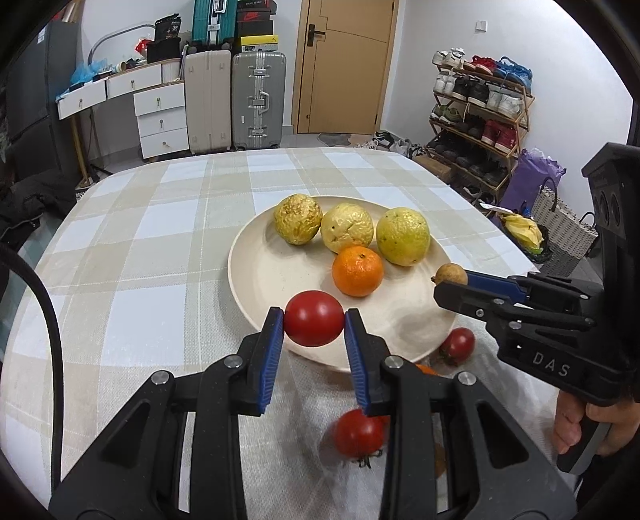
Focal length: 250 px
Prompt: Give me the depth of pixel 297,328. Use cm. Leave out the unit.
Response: 10.2

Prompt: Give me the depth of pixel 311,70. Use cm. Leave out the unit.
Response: 237.8

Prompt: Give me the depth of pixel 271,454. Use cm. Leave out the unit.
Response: 12.9

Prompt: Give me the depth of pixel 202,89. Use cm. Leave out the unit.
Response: 144.4

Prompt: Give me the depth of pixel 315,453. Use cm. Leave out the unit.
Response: 13.3

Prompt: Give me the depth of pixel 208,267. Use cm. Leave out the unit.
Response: 26.1

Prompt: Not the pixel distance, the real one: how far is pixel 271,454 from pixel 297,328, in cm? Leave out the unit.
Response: 11.7

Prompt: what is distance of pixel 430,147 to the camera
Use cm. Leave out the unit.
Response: 201.2

